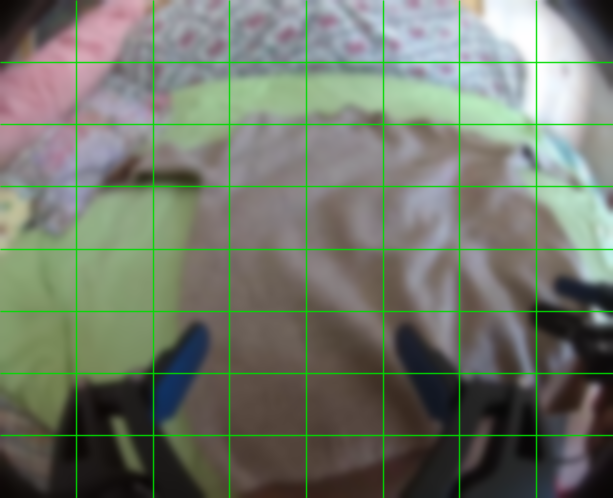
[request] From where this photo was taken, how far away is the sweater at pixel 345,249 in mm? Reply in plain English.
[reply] That's 202 mm.
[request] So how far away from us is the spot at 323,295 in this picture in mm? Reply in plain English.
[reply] It's about 171 mm away.
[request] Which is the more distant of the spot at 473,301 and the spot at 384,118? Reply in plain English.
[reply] The spot at 384,118.
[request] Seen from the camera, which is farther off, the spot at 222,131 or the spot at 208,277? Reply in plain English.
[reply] Looks like the spot at 222,131.
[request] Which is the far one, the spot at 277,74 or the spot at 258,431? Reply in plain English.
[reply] Probably the spot at 277,74.
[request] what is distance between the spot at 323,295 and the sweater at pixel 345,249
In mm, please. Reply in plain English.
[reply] I get 51 mm.
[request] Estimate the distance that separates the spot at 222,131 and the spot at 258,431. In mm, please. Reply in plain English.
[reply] Around 494 mm.
